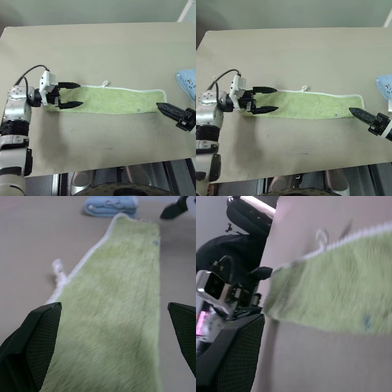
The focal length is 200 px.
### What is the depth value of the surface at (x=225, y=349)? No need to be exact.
I'd estimate 66 millimeters.

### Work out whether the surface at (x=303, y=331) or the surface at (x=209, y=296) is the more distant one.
The surface at (x=209, y=296) is the more distant one.

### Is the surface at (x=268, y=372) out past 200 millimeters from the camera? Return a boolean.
True

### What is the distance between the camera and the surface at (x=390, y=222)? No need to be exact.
199 millimeters, roughly.

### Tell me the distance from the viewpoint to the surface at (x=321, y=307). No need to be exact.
Roughly 270 millimeters.

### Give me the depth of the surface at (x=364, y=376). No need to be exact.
Around 181 millimeters.

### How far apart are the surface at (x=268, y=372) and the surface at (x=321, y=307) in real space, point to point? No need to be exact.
Roughly 177 millimeters in a straight line.

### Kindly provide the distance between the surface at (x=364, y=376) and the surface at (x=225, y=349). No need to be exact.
About 155 millimeters apart.

